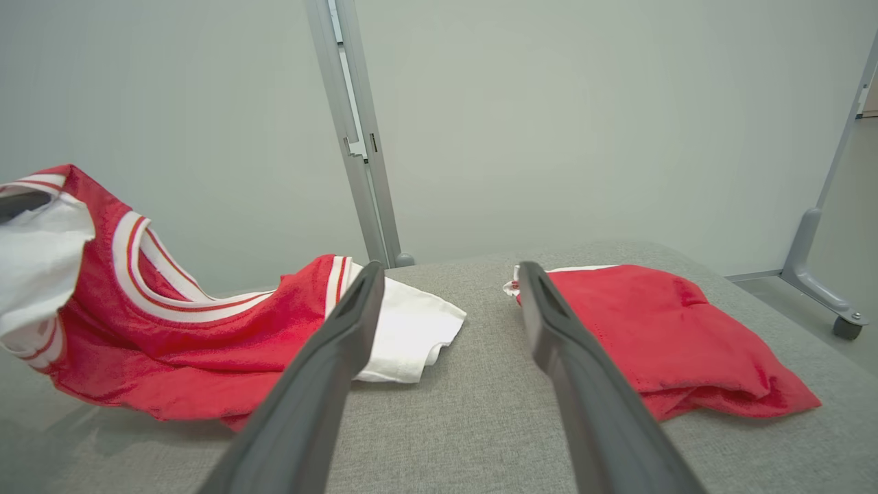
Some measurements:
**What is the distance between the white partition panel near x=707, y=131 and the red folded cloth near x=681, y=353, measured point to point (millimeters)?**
Approx. 688 millimeters.

